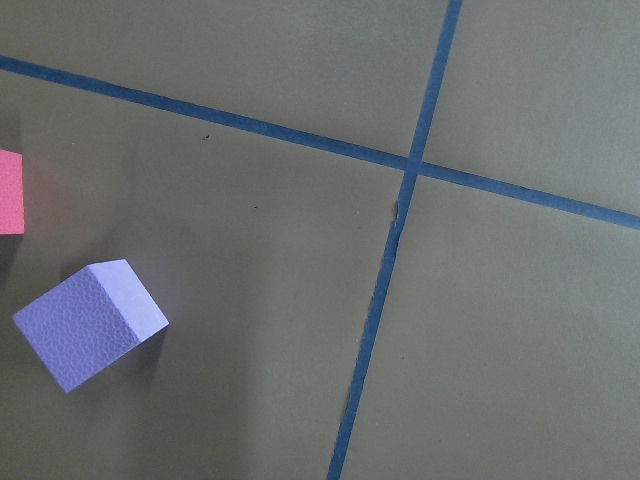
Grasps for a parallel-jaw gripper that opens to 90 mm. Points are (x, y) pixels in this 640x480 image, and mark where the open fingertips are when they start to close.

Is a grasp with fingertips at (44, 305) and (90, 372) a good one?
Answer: No

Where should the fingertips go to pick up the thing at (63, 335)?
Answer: [[92, 383], [111, 254]]

